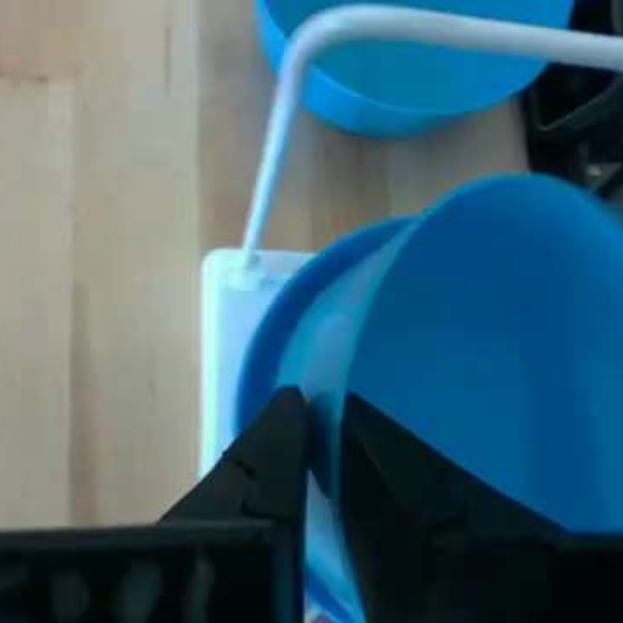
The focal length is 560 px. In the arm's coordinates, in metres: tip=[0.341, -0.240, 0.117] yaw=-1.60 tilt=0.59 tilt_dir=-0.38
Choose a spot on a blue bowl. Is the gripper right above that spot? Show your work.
Blue bowl: pixel (386, 87)
Spot straight below the gripper: (241, 421)
Offset right in the picture ≈ 0.039 m
Offset up in the picture ≈ 0.108 m
Picture right, in the arm's axes = (cos(yaw), sin(yaw)) = (cos(-1.60), sin(-1.60)) = (-0.029, -1.000)
Picture up, in the arm's axes = (-sin(yaw), cos(yaw)) = (1.000, -0.029)
Move = offset right × picture right + offset up × picture up = 0.039 × (-0.029, -1.000) + 0.108 × (1.000, -0.029) = (0.107, -0.042) m
Target = tip + move = (0.341, -0.240) + (0.107, -0.042) = (0.448, -0.282) m
Length of the move = √(0.107² + (-0.042)²) = 0.115 m
Lined up (within 0.02 m)? 0.115 ≥ 0.02, so no
